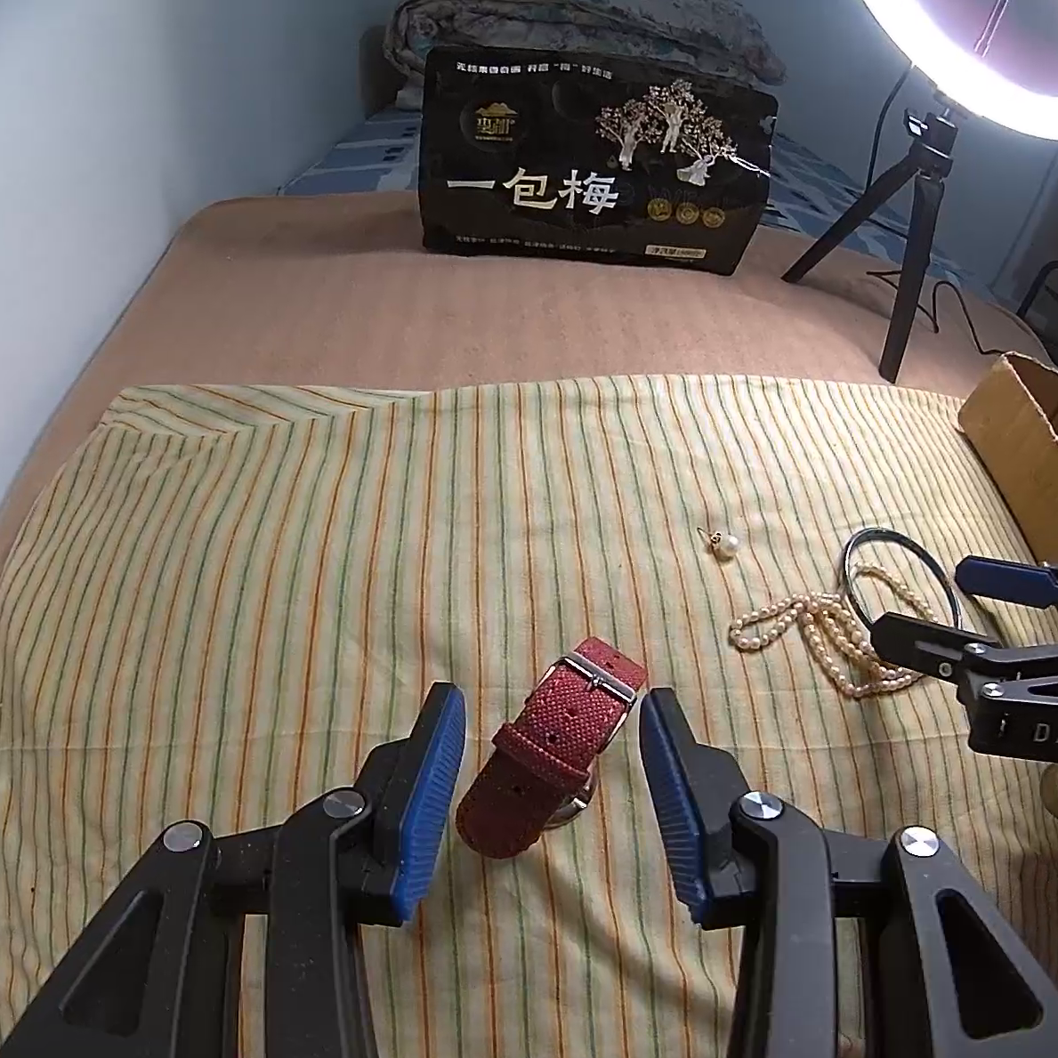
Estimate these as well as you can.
Estimate how far the black tripod @ x=924, y=166 lies from the red watch strap @ x=544, y=756 in the physical scene. Report lengths in cm. Roughly is fine. Just the number. 42
1 centimetre: is the red watch strap @ x=544, y=756 wider than that? Yes or no? yes
What's the range from the camera to the black tripod, in cm? Roughly is fine. Just the number. 23
